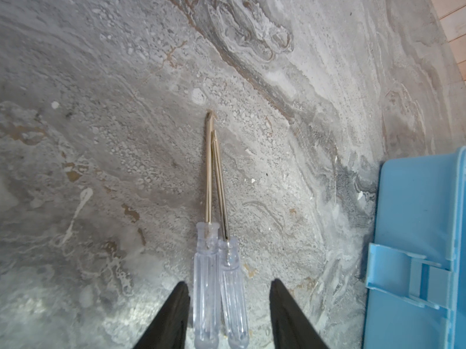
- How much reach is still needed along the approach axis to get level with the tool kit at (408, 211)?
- 117 mm
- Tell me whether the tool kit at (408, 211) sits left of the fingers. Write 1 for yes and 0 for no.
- 0
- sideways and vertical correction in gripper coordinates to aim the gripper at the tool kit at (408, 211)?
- 204 mm to the right and 40 mm down
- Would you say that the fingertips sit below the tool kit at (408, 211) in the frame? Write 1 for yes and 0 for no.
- 1
